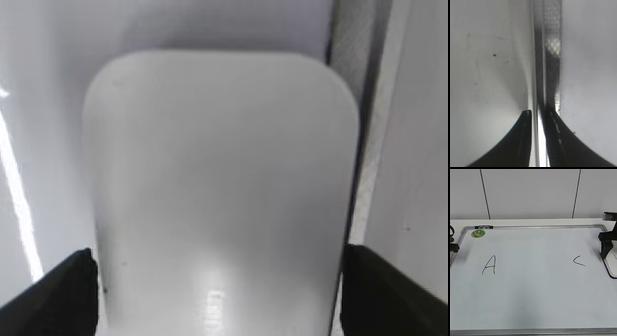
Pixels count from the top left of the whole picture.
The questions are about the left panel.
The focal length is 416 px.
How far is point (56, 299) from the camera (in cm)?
9.2
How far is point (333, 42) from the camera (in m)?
0.108
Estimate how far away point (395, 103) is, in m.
0.123
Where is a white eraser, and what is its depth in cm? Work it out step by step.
Pixel: (220, 221)
Edges: (97, 229), (343, 229)
Apparent size = 343 − 97 = 246 px
Real size ≈ 6.5 cm
Distance = focal length × real size ÷ apparent size = 416 × 6.5 ÷ 246 = 11.0 cm
